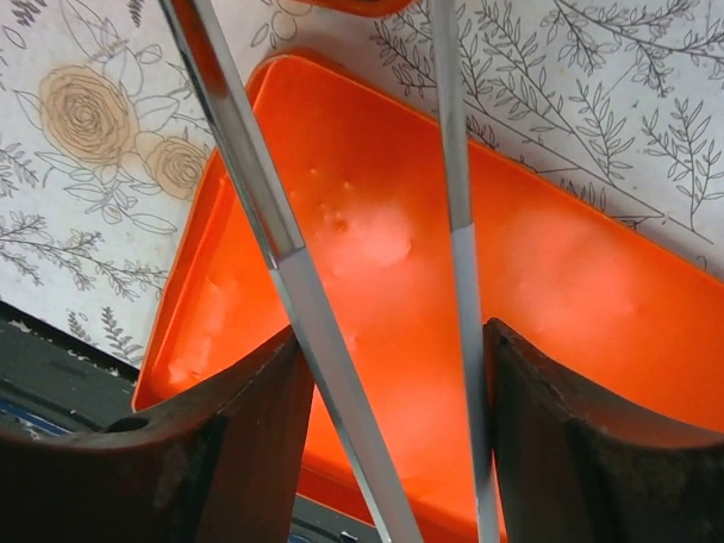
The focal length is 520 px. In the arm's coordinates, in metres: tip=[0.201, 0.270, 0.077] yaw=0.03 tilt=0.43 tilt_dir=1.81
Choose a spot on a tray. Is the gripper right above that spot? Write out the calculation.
Tray: pixel (646, 325)
Where the gripper would land: (415, 231)
Error right in the image ~ 0.102 m
Error up in the image ~ -0.042 m
Image right, in the arm's axes = (cos(yaw), sin(yaw)) = (cos(0.03), sin(0.03)) = (1.000, 0.030)
Image up, in the arm's axes = (-sin(yaw), cos(yaw)) = (-0.030, 1.000)
Move = error right * image right + error up * image up = 0.102 * (1.000, 0.030) + (-0.042) * (-0.030, 1.000) = (0.103, -0.039) m
Target = tip + move = (0.201, 0.270) + (0.103, -0.039) = (0.304, 0.231) m
Length of the move = sqrt(0.103**2 + (-0.039)**2) = 0.110 m
Lined up (within 0.02 m)? 0.110 >= 0.02, so no
